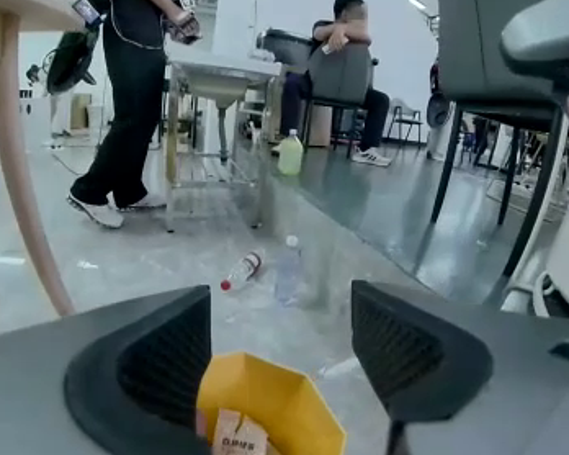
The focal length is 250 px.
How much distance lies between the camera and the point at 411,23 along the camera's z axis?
2.98m

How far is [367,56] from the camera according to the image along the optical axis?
1309 millimetres

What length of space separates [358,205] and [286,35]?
6.133 ft

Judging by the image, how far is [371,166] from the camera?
1.62m

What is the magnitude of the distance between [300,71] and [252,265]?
1723 millimetres

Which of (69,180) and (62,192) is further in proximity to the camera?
(69,180)

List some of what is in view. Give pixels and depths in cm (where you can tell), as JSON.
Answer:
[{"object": "person", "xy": [139, 64], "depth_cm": 77.8}, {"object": "bin", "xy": [300, 408]}]

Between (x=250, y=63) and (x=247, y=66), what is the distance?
21 mm

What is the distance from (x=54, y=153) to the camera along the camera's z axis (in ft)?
6.20

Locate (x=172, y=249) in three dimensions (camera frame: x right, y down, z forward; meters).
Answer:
(-0.462, 0.105, 0.994)

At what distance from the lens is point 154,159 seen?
219.7 centimetres

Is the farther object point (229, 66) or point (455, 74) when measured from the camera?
point (229, 66)

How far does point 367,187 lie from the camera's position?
110.7 cm

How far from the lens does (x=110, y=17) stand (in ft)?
2.12

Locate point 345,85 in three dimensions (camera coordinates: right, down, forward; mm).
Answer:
(422, -927, 1440)

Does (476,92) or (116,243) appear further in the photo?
(116,243)

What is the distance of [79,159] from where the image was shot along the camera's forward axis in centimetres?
186.1

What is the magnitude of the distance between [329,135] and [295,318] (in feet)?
5.92
